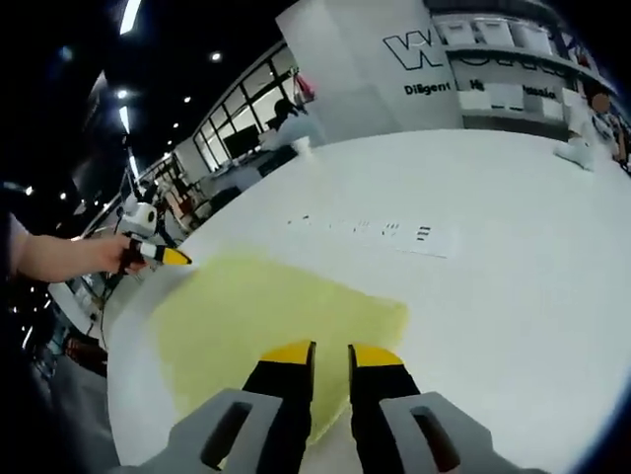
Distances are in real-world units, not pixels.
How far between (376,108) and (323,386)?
47.89 inches

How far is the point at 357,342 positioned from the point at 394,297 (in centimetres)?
5.1

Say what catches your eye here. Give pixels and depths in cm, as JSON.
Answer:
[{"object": "white label strip", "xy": [394, 232], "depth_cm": 24.2}]

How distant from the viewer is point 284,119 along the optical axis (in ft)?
5.764

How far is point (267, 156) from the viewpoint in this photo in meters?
2.022

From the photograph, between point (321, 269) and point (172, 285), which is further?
point (172, 285)

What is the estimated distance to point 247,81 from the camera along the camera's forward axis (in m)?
2.997

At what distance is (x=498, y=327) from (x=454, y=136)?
22.90 inches

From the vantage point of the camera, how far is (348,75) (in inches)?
67.72

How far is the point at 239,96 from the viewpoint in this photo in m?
3.358

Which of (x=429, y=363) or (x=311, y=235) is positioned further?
(x=311, y=235)

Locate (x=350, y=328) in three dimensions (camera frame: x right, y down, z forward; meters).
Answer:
(0.019, 0.068, 0.165)

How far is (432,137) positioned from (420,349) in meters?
0.608

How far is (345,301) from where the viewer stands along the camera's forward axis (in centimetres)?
19.0

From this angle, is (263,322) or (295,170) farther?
(295,170)

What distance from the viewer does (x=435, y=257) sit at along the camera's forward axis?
0.620 feet

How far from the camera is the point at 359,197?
1.146 ft

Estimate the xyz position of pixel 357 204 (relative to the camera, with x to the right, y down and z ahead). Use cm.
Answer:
(4.8, -6.8, 32.8)
